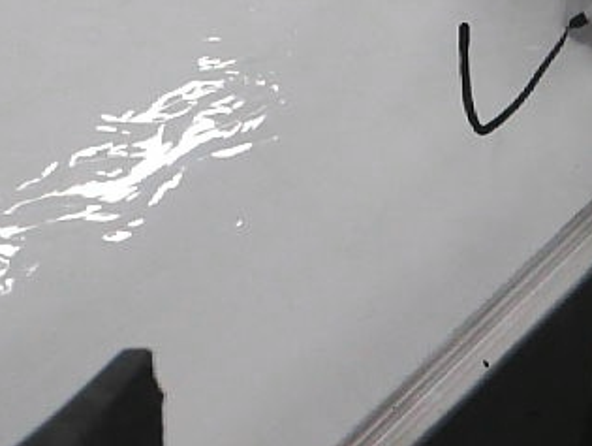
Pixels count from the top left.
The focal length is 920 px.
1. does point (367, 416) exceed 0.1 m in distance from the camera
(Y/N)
Y
